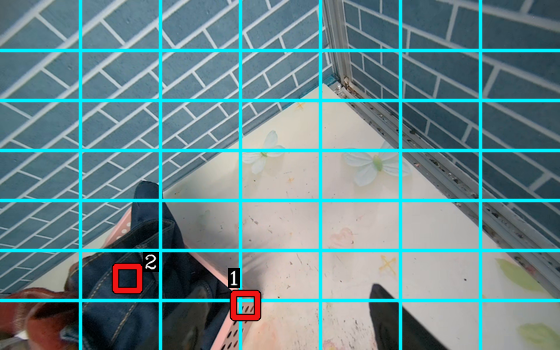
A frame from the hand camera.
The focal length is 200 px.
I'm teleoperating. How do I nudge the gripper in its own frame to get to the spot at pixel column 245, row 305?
5.1 cm to the left / 17.2 cm down / 10.7 cm forward
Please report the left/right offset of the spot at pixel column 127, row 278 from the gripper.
17.4 cm to the left
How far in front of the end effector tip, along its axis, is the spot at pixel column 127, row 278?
9.1 cm
